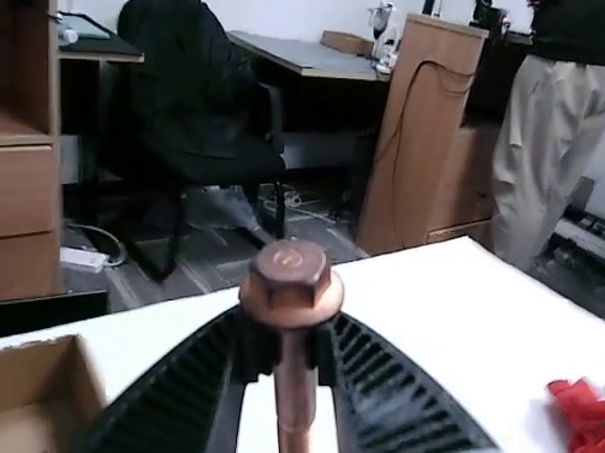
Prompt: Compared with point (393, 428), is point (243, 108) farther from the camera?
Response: yes

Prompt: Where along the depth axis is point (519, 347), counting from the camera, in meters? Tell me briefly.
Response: Close to 0.59 m.

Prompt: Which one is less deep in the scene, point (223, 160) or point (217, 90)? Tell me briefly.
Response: That would be point (223, 160).

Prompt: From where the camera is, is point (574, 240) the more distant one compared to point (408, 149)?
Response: yes

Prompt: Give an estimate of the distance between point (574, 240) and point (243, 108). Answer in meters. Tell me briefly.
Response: The distance is about 1.67 m.

